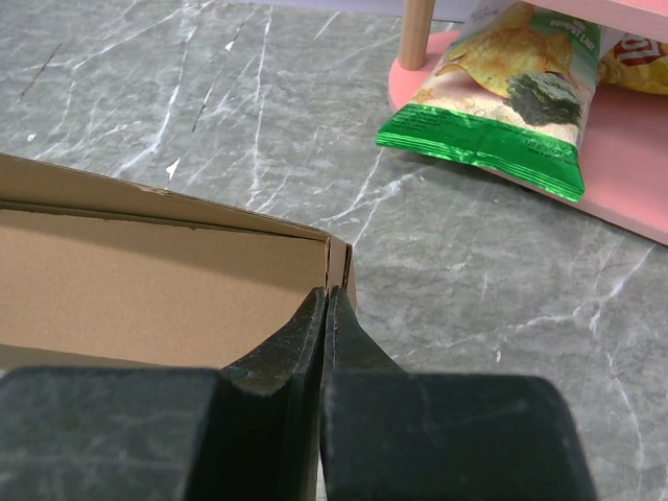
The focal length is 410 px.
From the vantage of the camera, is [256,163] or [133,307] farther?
[256,163]

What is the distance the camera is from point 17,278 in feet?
0.575

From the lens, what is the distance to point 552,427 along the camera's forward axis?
0.031m

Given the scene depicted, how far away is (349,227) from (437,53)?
0.230 meters

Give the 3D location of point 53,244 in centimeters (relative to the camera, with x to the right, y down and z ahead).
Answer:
(-12.6, -0.2, 17.7)

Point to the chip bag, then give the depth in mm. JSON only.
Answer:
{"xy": [491, 125], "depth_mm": 338}

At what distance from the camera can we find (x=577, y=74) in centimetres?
33.0

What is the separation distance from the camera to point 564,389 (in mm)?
324

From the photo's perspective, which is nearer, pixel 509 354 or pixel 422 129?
pixel 509 354

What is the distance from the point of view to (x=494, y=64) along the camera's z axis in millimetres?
341

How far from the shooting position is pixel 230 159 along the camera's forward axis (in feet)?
1.432

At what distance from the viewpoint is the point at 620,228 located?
38.8 cm

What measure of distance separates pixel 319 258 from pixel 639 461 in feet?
0.997

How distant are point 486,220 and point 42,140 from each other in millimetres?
489

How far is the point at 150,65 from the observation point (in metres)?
0.506

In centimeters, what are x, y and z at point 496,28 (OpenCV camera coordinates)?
(13.5, -19.2, 35.5)

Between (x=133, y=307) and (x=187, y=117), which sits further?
(x=187, y=117)

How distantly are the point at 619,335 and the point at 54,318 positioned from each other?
39.6cm
